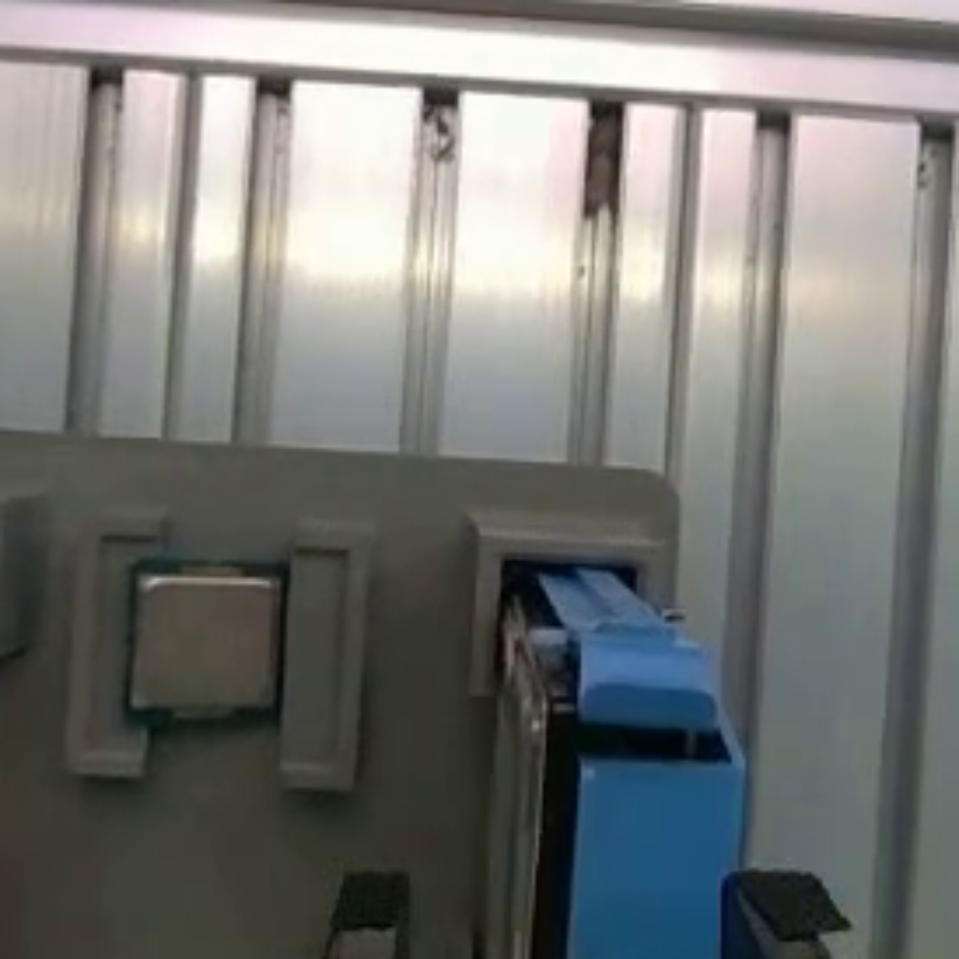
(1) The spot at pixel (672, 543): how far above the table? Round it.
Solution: 0 inches
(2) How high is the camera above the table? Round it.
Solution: 13 inches
